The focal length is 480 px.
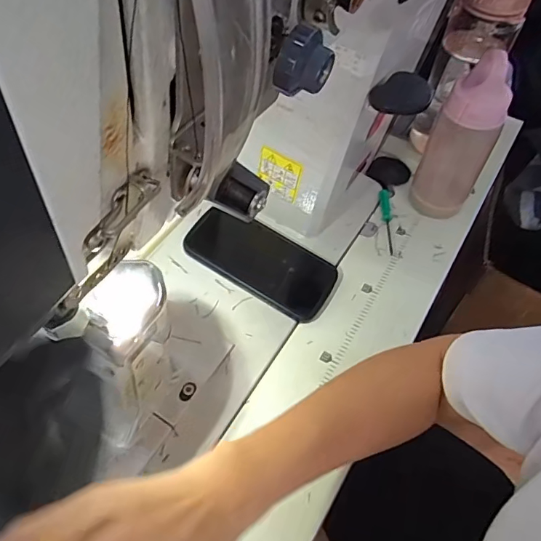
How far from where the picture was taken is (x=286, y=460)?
1.025 ft

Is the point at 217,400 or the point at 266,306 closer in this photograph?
the point at 217,400

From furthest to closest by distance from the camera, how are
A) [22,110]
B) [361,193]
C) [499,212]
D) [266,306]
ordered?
[499,212] > [361,193] > [266,306] > [22,110]

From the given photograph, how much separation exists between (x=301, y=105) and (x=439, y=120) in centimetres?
18.1

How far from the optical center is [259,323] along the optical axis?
1.657 feet

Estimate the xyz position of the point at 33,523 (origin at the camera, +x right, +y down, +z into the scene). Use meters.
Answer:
(-0.114, 0.121, 0.231)

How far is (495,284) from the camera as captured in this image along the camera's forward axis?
0.709 metres

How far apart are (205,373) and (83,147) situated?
352 millimetres

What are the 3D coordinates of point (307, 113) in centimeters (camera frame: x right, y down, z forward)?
(3.3, -14.2, 43.2)

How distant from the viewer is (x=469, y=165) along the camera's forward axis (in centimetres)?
56.0

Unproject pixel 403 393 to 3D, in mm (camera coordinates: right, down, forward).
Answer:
(100, 92, 361)

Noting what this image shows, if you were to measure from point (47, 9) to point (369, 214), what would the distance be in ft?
1.738

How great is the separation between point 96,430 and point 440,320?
0.611 meters

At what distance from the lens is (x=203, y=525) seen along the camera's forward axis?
0.838 ft

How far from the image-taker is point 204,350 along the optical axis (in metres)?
0.475

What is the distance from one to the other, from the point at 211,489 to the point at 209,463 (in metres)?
0.016

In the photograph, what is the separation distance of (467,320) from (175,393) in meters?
0.510

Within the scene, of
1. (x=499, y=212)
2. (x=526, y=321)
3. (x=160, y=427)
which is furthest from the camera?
(x=499, y=212)

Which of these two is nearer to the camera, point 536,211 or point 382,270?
point 382,270

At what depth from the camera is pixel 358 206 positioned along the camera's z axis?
1.985 ft

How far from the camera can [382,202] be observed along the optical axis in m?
0.611

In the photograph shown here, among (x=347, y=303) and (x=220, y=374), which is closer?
(x=220, y=374)

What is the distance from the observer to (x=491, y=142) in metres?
0.533
